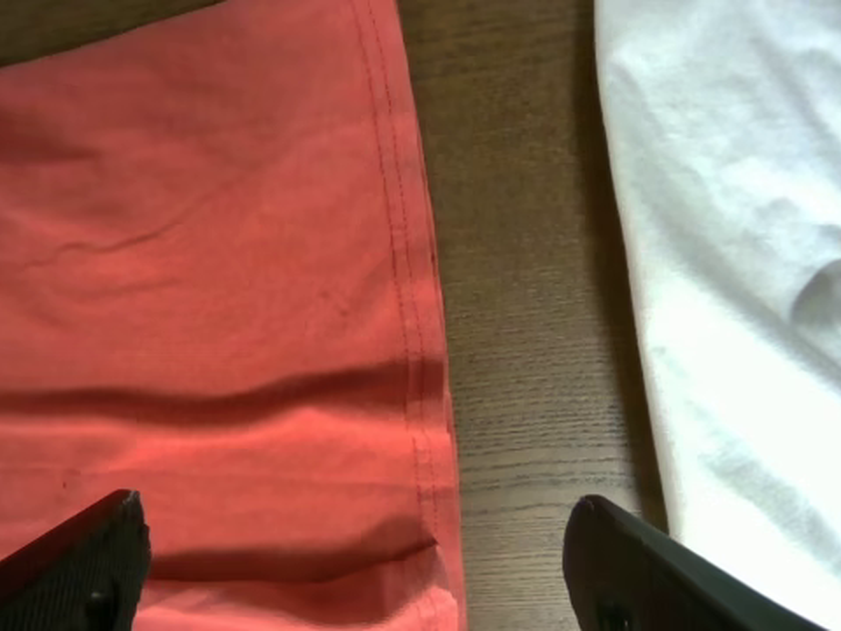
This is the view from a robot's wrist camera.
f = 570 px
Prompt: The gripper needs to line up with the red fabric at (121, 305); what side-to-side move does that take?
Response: The lateral move that lines the hand up with the red fabric at (121, 305) is 3.8 inches to the left.

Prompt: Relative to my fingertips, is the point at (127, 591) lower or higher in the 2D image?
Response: The point at (127, 591) is lower in the 2D image.

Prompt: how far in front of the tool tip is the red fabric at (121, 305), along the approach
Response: The axial distance from the jaws to the red fabric at (121, 305) is 5.6 inches.

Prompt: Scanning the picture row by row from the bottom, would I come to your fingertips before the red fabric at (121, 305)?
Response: Yes.

